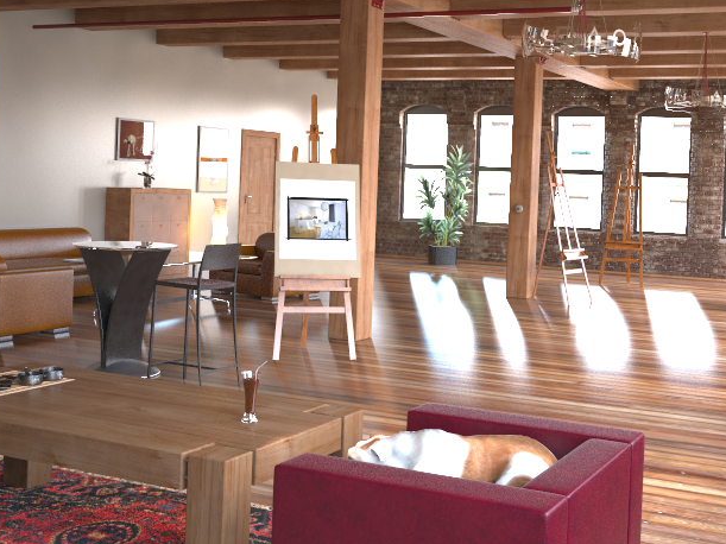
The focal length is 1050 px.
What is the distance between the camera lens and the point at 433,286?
1443 cm

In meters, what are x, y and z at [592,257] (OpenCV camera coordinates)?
(3.92, -0.25, 17.77)

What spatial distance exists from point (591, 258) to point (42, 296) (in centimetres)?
1083

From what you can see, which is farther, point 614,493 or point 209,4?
point 209,4

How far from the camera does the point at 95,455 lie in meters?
3.67

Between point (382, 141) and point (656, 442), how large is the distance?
14041mm

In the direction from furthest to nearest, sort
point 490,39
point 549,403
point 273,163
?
point 273,163
point 490,39
point 549,403

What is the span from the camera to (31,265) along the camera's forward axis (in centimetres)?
1124

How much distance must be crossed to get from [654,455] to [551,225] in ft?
41.8

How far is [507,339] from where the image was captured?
32.3ft

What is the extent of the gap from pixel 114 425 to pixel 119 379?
849 millimetres

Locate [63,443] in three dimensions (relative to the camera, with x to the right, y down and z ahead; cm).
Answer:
(-102, 58, 373)

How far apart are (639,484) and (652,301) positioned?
10209 millimetres

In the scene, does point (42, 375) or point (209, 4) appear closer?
point (42, 375)

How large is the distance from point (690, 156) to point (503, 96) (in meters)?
3.45

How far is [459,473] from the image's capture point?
346cm

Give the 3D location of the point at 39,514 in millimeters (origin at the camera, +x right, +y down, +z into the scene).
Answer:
(-1320, 991, 4525)

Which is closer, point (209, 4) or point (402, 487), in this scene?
point (402, 487)

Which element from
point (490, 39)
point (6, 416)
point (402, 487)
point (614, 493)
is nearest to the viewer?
point (402, 487)

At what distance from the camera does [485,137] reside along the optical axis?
18.8m

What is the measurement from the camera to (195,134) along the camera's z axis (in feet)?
49.0

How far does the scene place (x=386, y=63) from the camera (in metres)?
15.7

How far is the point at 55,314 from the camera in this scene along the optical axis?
369 inches
